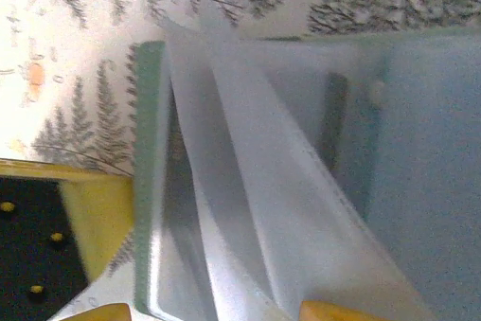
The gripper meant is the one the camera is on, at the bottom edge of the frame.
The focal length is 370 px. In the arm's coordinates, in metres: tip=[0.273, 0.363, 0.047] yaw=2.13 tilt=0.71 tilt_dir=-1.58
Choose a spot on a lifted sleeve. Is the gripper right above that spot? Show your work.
Lifted sleeve: at (237, 208)
Where the gripper would land: (246, 300)
Gap right in the picture ≈ -0.004 m
Gap up in the picture ≈ 0.026 m
Picture right, in the arm's axes = (cos(yaw), sin(yaw)) = (cos(2.13), sin(2.13)) = (-0.531, 0.848)
Picture up, in the arm's axes = (-sin(yaw), cos(yaw)) = (-0.848, -0.531)
Move = gap right × picture right + gap up × picture up = -0.004 × (-0.531, 0.848) + 0.026 × (-0.848, -0.531) = (-0.020, -0.017) m
Target = tip + move = (0.273, 0.363) + (-0.020, -0.017) = (0.253, 0.346) m
Distance to move = √((-0.020)² + (-0.017)²) = 0.026 m
Lined up (within 0.02 m)? 0.026 ≥ 0.02, so no
